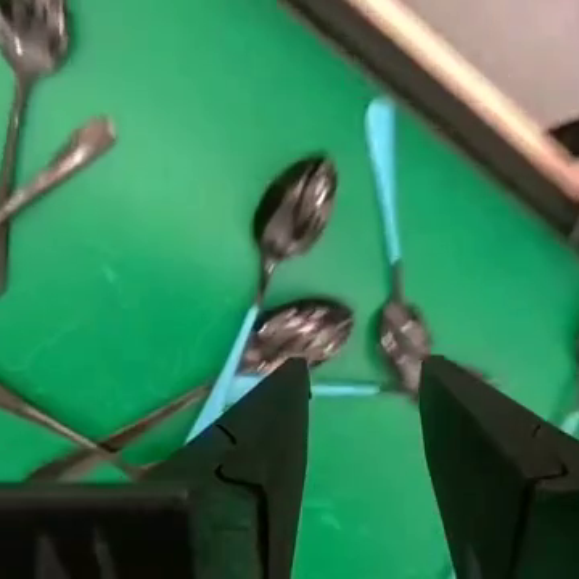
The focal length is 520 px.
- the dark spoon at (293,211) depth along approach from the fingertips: 7.8in.
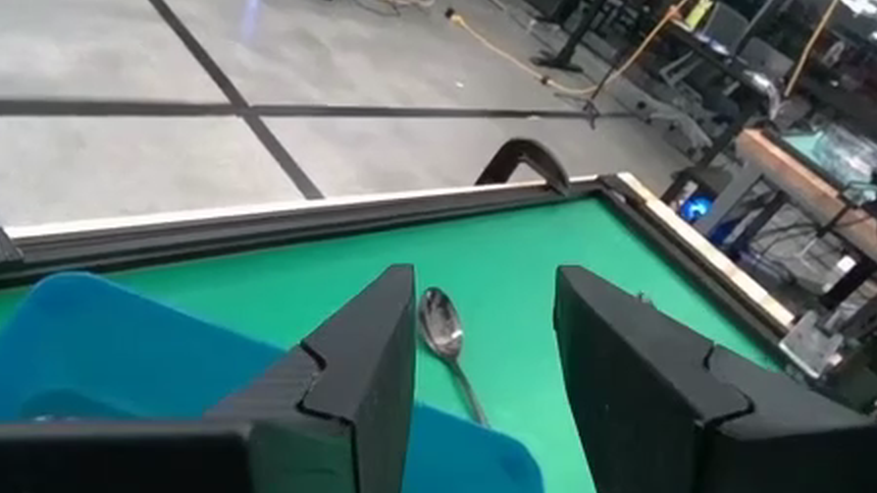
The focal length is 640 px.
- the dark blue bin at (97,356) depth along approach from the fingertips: 5.9in.
